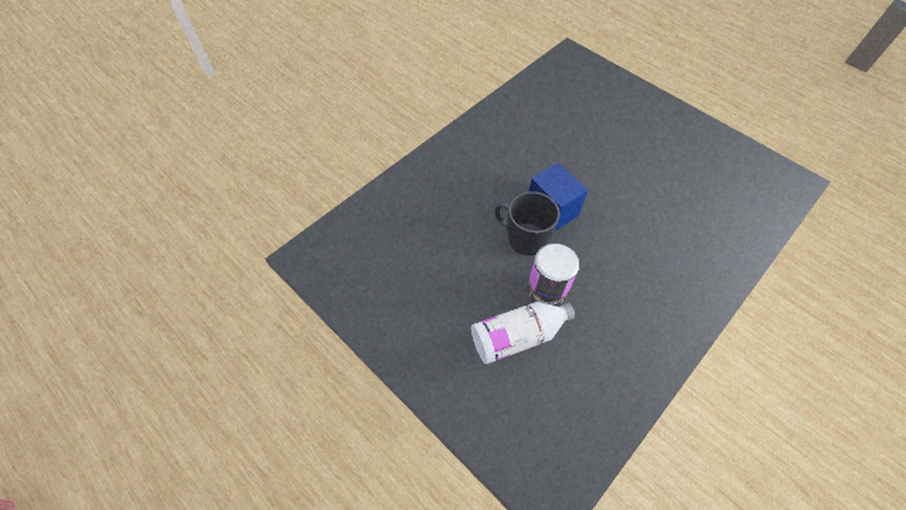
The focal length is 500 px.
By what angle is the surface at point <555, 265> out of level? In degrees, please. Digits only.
0
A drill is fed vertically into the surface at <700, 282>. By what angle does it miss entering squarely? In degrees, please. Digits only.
0
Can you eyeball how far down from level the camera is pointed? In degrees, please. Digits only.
58
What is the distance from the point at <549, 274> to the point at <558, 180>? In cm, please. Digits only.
22.7
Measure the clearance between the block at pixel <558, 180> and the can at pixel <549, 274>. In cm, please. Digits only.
9.7
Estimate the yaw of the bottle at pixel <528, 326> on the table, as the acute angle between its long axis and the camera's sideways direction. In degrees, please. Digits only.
21
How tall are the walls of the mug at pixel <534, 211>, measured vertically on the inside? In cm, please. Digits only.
8.8
